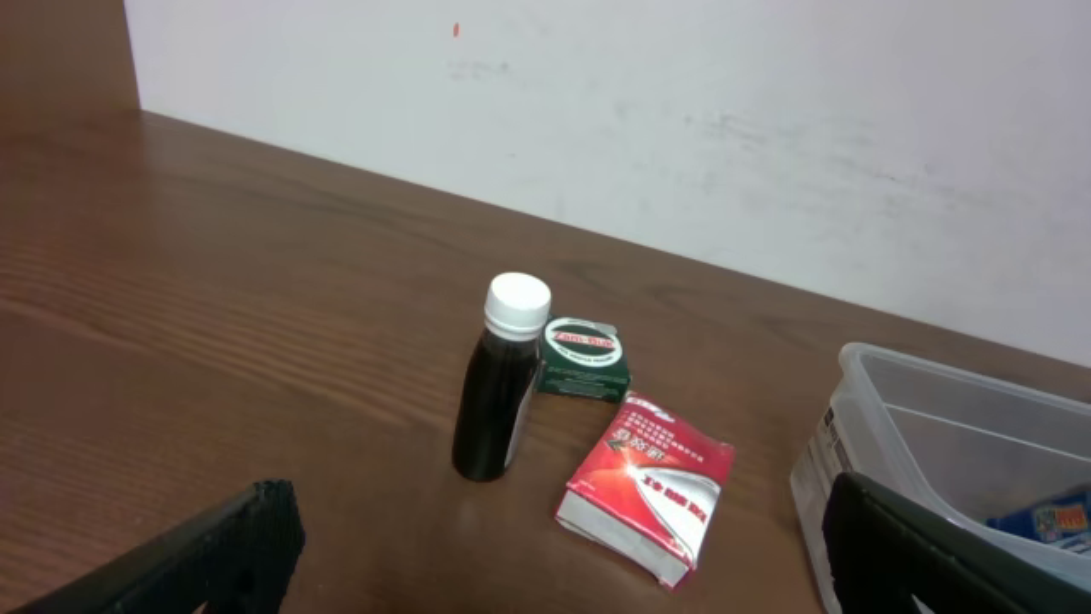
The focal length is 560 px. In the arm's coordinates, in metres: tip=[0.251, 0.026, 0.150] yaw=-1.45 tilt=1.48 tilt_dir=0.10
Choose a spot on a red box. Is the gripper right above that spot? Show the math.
Red box: pixel (638, 503)
Where the gripper would land: below the picture
Offset right in the picture ≈ 0.076 m
Offset up in the picture ≈ 0.116 m
Picture right, in the arm's axes = (cos(yaw), sin(yaw)) = (cos(-1.45), sin(-1.45)) = (0.121, -0.993)
Picture up, in the arm's axes = (-sin(yaw), cos(yaw)) = (0.993, 0.121)
Move = offset right * picture right + offset up * picture up = 0.076 * (0.121, -0.993) + 0.116 * (0.993, 0.121) = (0.124, -0.061) m
Target = tip + move = (0.251, 0.026) + (0.124, -0.061) = (0.375, -0.035) m
Distance to move = sqrt(0.124^2 + (-0.061)^2) = 0.138 m
Lined up (within 0.02 m)? 0.138 >= 0.02, so no
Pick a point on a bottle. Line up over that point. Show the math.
Bottle: pixel (498, 386)
Where the gripper would land: below the picture
Offset right in the picture ≈ -0.002 m
Offset up in the picture ≈ 0.143 m
Picture right, in the arm's axes = (cos(yaw), sin(yaw)) = (cos(-1.45), sin(-1.45)) = (0.121, -0.993)
Picture up, in the arm's axes = (-sin(yaw), cos(yaw)) = (0.993, 0.121)
Move = offset right * picture right + offset up * picture up = -0.002 * (0.121, -0.993) + 0.143 * (0.993, 0.121) = (0.142, 0.019) m
Target = tip + move = (0.251, 0.026) + (0.142, 0.019) = (0.393, 0.045) m
Distance to move = sqrt(0.142^2 + 0.019^2) = 0.143 m
Lined up to begin with (within 0.02 m)? 0.143 >= 0.02, so no
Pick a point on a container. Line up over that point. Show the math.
Container: pixel (960, 437)
Where the gripper would land: below the picture
Offset right in the picture ≈ 0.273 m
Offset up in the picture ≈ 0.173 m
Picture right, in the arm's axes = (cos(yaw), sin(yaw)) = (cos(-1.45), sin(-1.45)) = (0.121, -0.993)
Picture up, in the arm's axes = (-sin(yaw), cos(yaw)) = (0.993, 0.121)
Move = offset right * picture right + offset up * picture up = 0.273 * (0.121, -0.993) + 0.173 * (0.993, 0.121) = (0.205, -0.250) m
Target = tip + move = (0.251, 0.026) + (0.205, -0.250) = (0.456, -0.224) m
Distance to move = sqrt(0.205^2 + (-0.250)^2) = 0.323 m
Lined up to begin with (within 0.02 m)? 0.323 >= 0.02, so no
